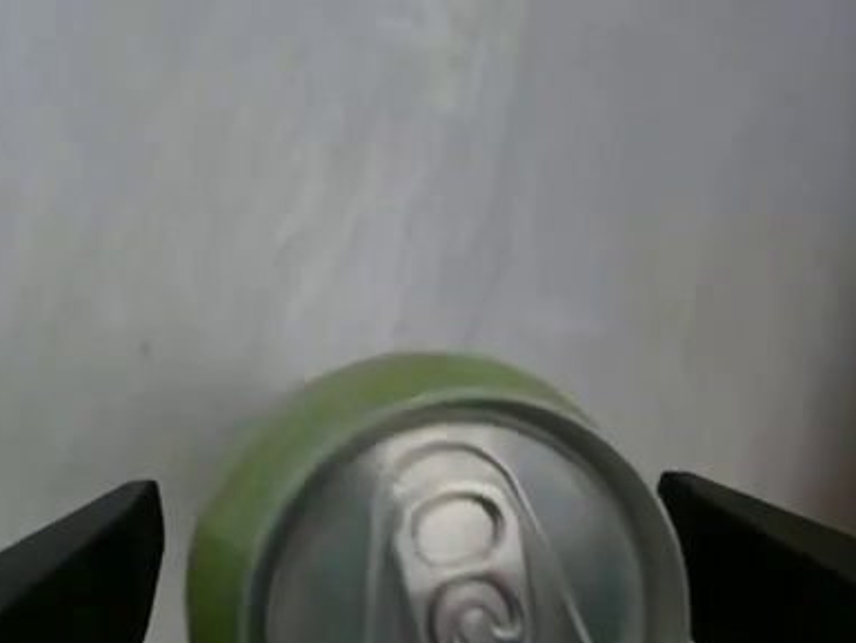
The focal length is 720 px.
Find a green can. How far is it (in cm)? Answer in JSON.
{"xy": [436, 579], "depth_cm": 8.2}
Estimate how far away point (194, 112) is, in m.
0.203
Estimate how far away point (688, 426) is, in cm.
22.9
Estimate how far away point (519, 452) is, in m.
0.086
